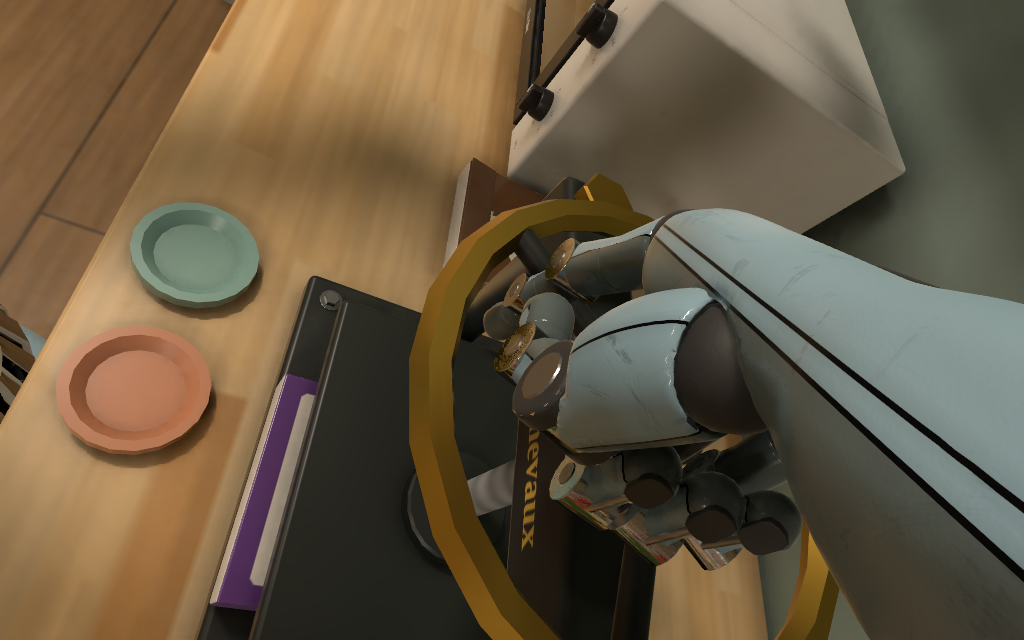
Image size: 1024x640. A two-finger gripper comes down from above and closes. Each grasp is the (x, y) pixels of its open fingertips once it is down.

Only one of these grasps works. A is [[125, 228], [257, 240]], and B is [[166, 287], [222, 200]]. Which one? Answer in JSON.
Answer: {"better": "A", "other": "finger_hits_object"}

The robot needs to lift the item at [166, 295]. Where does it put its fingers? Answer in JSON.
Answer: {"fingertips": [[125, 233], [259, 248]]}

